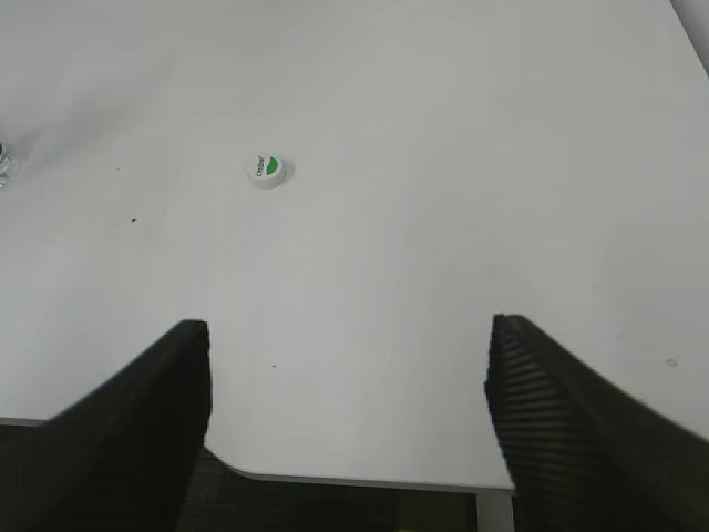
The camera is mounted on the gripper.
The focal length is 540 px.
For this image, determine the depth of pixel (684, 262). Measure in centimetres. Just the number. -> 41.1
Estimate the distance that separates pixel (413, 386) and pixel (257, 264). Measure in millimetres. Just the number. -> 148
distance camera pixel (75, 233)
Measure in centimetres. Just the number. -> 43.2
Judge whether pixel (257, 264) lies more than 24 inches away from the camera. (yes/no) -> no
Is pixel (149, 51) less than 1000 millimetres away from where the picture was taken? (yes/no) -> yes
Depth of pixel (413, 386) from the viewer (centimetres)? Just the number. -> 35.7
